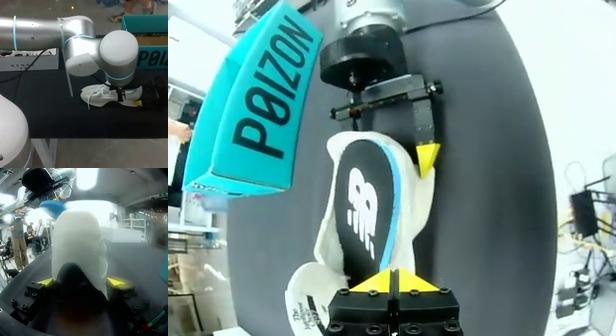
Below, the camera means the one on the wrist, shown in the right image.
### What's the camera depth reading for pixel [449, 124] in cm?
approximately 25.3 centimetres

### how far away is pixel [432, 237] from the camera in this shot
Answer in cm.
approximately 22.8 centimetres

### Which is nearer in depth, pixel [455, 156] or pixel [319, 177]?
pixel [455, 156]

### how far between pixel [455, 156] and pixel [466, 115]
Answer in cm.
approximately 5.6 centimetres

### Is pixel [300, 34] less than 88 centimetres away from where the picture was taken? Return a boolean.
true

